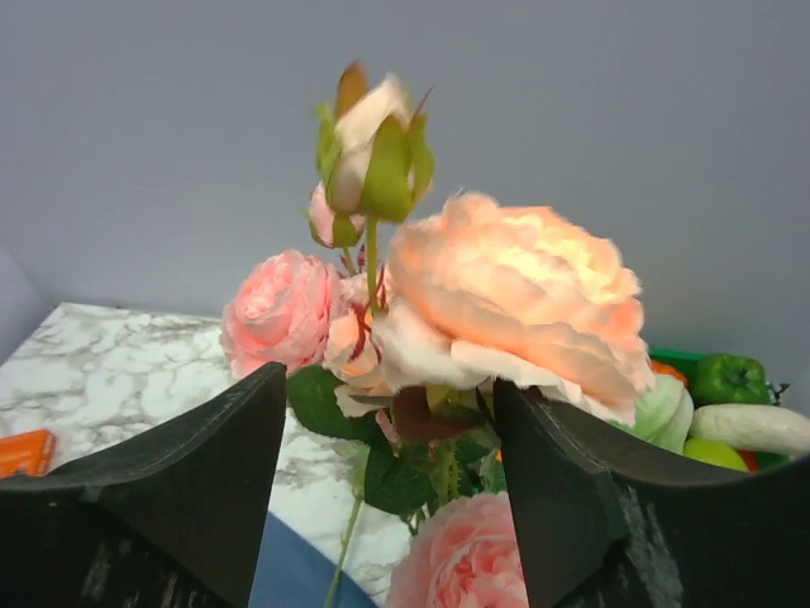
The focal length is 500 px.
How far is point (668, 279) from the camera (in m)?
0.590
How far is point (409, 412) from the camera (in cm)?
14.4
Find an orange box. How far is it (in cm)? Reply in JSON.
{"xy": [27, 452], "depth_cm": 62.7}
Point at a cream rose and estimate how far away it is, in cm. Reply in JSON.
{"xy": [510, 294], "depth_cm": 12.2}
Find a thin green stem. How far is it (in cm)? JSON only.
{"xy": [347, 541], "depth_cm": 55.4}
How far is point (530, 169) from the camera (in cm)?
52.3
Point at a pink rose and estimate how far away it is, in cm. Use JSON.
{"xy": [462, 563], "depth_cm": 16.3}
